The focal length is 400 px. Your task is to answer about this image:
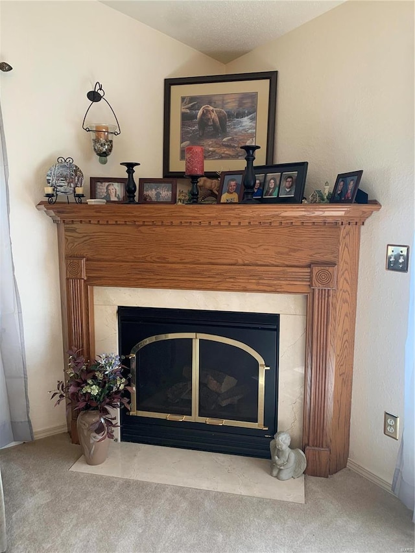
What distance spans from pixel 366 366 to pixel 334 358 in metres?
0.17

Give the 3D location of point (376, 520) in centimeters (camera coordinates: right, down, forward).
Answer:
(74, 106, 175)

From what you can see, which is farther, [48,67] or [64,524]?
[48,67]

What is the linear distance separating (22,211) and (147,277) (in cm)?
79

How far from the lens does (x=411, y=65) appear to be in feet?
5.70

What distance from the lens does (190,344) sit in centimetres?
226

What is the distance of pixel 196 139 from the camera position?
250 centimetres

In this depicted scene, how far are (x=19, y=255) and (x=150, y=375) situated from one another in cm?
100

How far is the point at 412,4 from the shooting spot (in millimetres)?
1717

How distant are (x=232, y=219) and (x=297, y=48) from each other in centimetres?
108

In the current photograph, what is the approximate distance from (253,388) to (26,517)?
4.01 ft

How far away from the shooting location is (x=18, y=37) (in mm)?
2080

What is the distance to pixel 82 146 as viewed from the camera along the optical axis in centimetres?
232

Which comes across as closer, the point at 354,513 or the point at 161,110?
the point at 354,513

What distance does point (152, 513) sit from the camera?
1.79 metres

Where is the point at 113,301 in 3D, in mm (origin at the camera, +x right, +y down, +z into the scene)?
(-531, 140, 2279)

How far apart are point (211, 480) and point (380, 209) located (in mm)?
1565

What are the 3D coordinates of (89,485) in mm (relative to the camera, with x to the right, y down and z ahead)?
(-578, 1026, 1979)

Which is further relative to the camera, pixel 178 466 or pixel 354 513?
pixel 178 466

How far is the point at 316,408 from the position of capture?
80.6 inches

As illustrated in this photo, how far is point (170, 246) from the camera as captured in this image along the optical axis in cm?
212
